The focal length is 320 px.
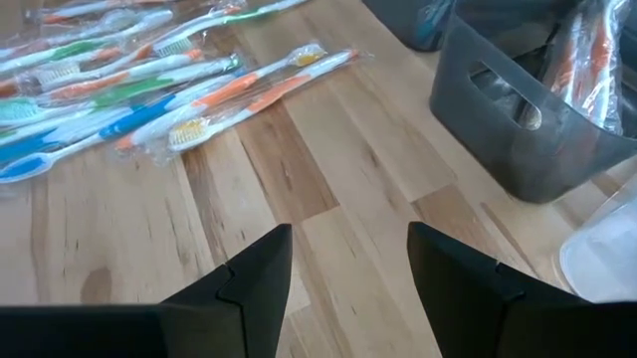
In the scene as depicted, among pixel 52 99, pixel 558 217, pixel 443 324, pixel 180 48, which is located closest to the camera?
pixel 443 324

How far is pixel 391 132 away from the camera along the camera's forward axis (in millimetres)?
254

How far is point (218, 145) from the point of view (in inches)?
9.56

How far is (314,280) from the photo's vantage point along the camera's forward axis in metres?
0.19

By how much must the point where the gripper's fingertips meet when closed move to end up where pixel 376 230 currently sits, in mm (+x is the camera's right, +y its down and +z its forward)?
(24, 15, 102)

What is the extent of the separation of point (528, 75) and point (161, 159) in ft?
0.80

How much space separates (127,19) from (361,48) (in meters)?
0.23

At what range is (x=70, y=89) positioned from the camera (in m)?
0.26

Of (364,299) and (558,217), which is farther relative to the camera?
(558,217)

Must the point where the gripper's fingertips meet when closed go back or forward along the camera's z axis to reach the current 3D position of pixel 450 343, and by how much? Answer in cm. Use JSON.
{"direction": "back", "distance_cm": 3.1}

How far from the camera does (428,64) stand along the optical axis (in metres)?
0.30

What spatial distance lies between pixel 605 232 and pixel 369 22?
0.885ft

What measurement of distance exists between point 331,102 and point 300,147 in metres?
0.05

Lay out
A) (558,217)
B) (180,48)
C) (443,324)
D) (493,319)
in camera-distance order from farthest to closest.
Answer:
(180,48) → (558,217) → (443,324) → (493,319)

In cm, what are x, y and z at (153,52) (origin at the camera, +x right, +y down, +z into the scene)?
(-15.4, -11.5, 28.9)

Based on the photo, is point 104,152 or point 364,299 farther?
point 104,152

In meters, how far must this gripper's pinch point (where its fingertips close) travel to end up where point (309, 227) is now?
0.10

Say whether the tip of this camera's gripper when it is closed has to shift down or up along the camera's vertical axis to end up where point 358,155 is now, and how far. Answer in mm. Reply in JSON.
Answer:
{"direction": "up", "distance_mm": 36}

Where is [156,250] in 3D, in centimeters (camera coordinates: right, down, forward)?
(-10.4, 4.5, 19.9)

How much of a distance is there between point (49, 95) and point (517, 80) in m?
0.34

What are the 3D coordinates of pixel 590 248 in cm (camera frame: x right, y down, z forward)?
(17.2, 4.5, 20.5)

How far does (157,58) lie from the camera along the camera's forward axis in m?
0.28

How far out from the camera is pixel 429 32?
289 mm

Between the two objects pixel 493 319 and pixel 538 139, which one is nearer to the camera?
pixel 493 319

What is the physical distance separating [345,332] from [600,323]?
15.4cm

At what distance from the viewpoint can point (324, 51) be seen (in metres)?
0.30

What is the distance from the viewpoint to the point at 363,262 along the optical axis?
199mm
